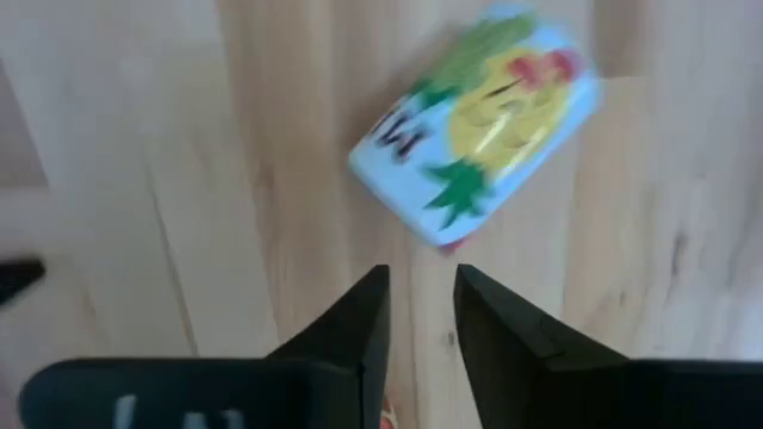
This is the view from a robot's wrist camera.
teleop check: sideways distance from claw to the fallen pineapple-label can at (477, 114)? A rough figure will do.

2 cm right, approximately.

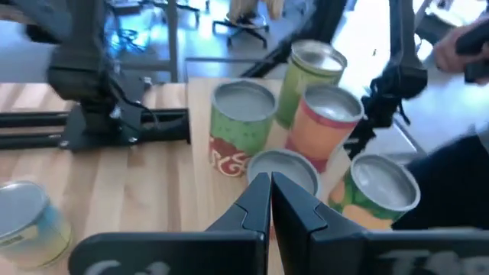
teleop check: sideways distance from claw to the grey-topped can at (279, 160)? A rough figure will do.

2 cm right, approximately.

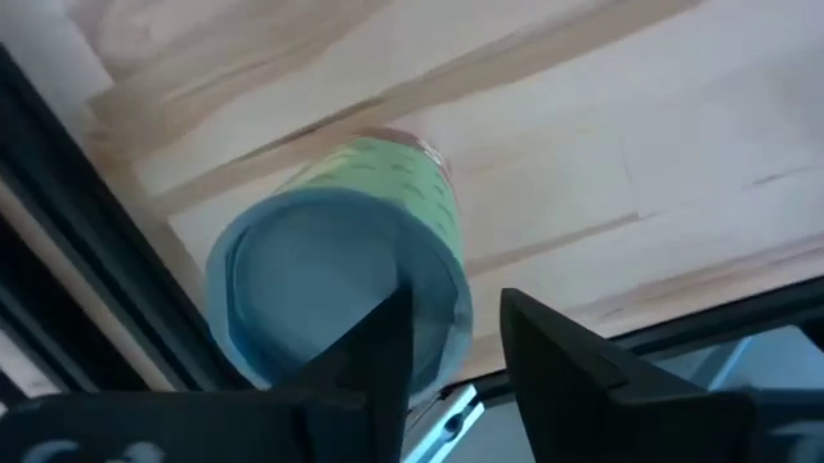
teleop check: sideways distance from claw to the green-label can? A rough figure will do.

3 cm left, approximately.

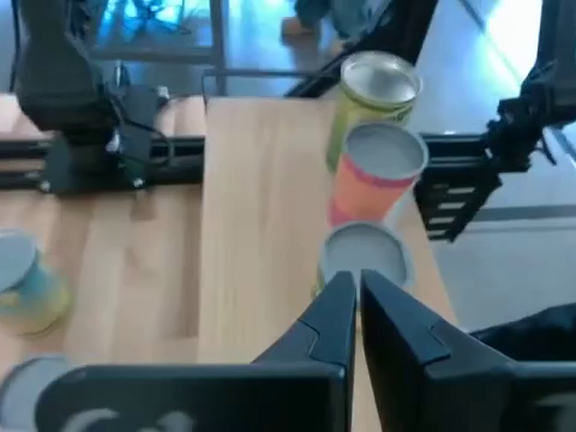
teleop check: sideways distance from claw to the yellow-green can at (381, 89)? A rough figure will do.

4 cm right, approximately.

